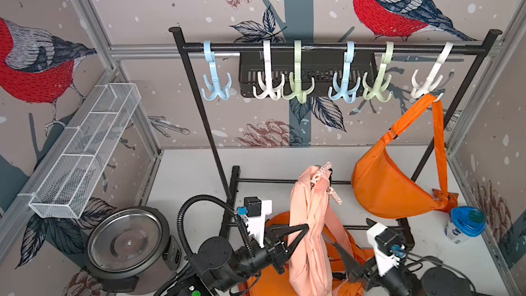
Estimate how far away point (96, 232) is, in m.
0.801
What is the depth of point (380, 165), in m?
0.872
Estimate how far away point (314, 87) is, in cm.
71.2
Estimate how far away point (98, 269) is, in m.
0.734
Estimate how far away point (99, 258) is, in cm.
75.2
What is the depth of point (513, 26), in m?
0.886
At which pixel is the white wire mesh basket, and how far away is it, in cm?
(92, 139), 82.6 cm
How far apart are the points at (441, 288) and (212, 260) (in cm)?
34.9
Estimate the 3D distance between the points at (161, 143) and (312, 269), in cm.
91.1
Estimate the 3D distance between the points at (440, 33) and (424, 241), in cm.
63.8
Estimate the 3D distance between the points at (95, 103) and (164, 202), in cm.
38.4
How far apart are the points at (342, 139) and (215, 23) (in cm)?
62.9
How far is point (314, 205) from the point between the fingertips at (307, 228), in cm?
4.9
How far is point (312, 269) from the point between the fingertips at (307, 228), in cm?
8.3
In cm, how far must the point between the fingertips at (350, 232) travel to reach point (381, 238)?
13.2
